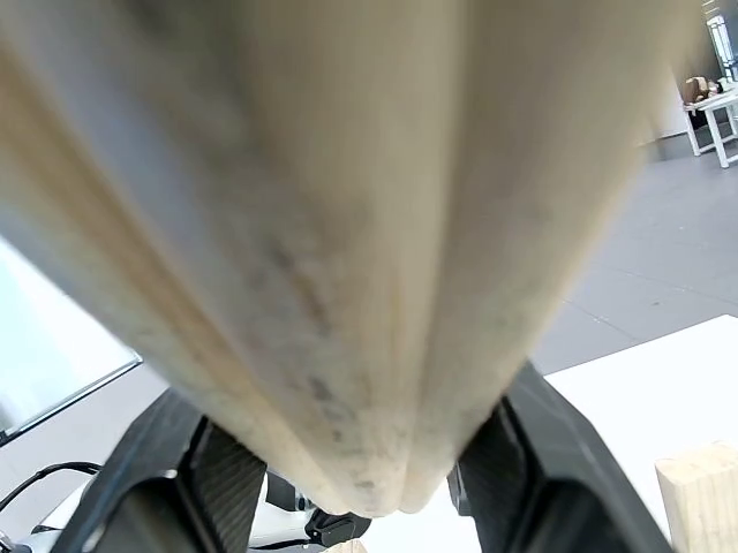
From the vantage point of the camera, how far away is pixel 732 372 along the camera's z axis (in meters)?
0.489
